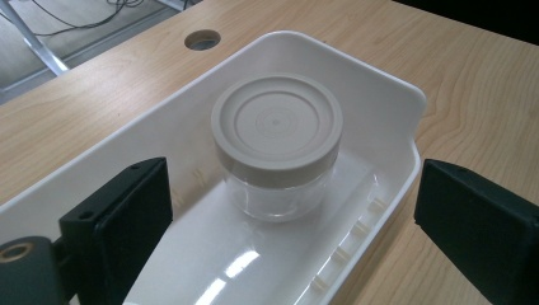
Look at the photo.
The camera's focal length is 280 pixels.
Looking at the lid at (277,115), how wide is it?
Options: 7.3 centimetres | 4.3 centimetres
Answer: 7.3 centimetres
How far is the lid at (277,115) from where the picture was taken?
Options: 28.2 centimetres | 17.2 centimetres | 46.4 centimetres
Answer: 17.2 centimetres
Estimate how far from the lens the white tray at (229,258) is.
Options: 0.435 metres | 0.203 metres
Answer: 0.203 metres
